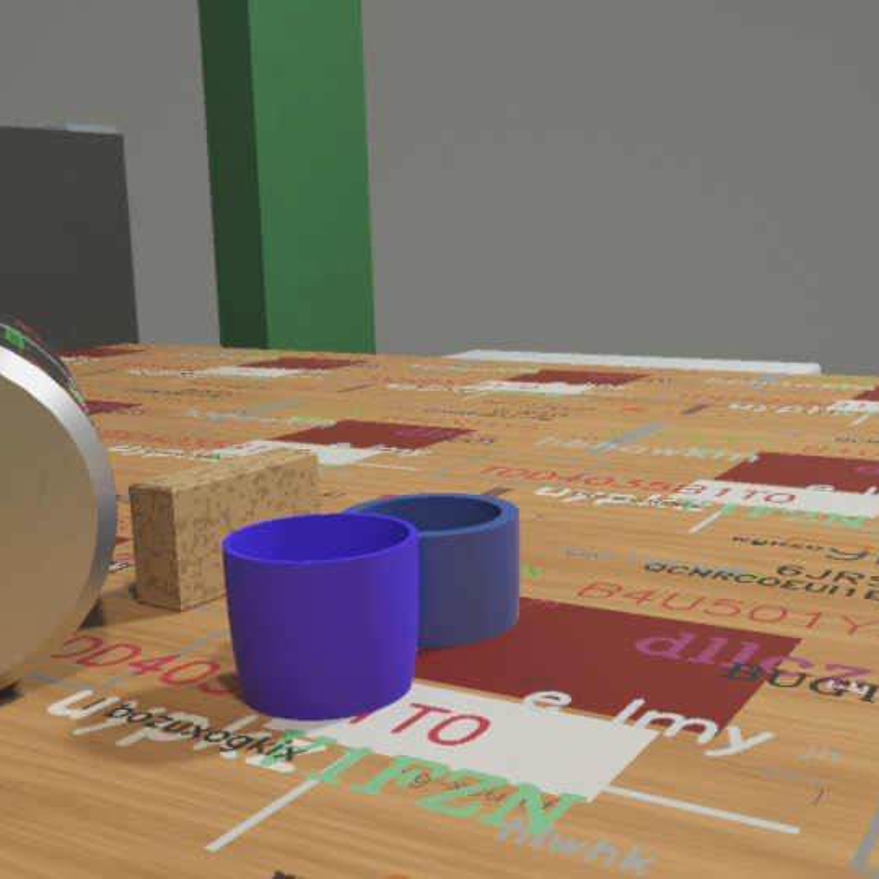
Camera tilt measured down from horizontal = 10°
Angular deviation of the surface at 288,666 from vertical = 5°
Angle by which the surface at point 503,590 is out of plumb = 2°
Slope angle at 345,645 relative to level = 87°
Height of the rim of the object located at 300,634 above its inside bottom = 2.3 cm
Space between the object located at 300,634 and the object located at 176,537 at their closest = 4.5 cm
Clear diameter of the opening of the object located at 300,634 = 3.5 cm
